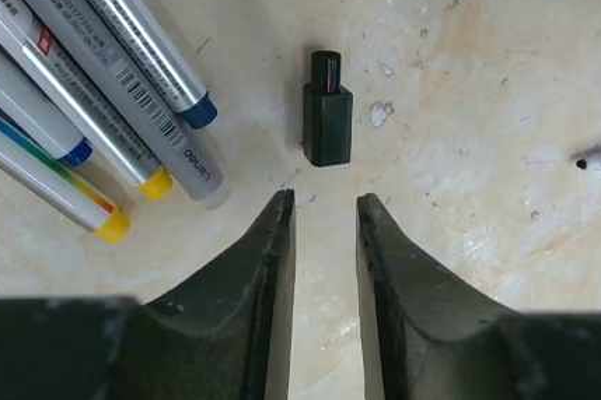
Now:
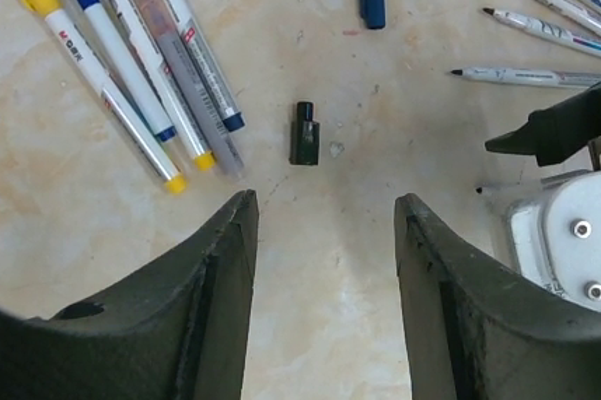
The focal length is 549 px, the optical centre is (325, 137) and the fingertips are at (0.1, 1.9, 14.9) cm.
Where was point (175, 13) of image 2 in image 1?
out of view
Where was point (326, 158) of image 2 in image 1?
[364, 130]
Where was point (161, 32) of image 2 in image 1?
out of view
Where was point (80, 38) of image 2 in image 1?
out of view
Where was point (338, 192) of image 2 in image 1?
[381, 177]
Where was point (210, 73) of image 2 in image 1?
[136, 34]
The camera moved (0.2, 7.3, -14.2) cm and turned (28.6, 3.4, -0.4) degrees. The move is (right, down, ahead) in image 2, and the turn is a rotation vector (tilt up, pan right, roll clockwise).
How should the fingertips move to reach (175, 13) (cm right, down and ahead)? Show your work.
In image 1: out of view, so can't triangulate
Estimated depth ≈ 26.5 cm
Right of the camera = (x - centre x) × depth / focal length = (175 - 325) × 26.5 / 549 = -7.2 cm
Down from the camera = (y - centre y) × depth / focal length = (13 - 137) × 26.5 / 549 = -6.0 cm
Offset = (right, down, depth) - fingertips = (-7.2, -6.0, 26.5) - (0.1, 1.9, 14.9) = (-7.3, -7.9, 11.6) cm
Would the fingertips close on that exact spot? no
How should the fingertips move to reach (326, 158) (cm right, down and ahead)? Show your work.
In image 1: (364, 130)
Lens distortion: small
Without the rotation = (364, 130) rotated by (-28.6, -3.4, 0.4) degrees = (333, 427)
Shift in y = 427 - 158 = 269 px
Pixels from centre = 427 - 137 = 290 px
Depth = (focal length × move down - pixels from centre × move ahead) / shift = (549 × 7.3 - 290 × (-14.2)) / 269 = (4007.7 - (-4118)) / 269 = 8125.7 / 269 = 30.2 cm
Right of the camera = (x - centre x) × depth / focal length = (326 - 325) × 30.2 / 549 = 0.1 cm
Down from the camera = (y - centre y) × depth / focal length = (158 - 137) × 30.2 / 549 = 1.2 cm
Offset = (right, down, depth) - fingertips = (0.1, 1.2, 30.2) - (0.1, 1.9, 14.9) = (0.0, -0.7, 15.3) cm
Would the fingertips close on that exact spot? no
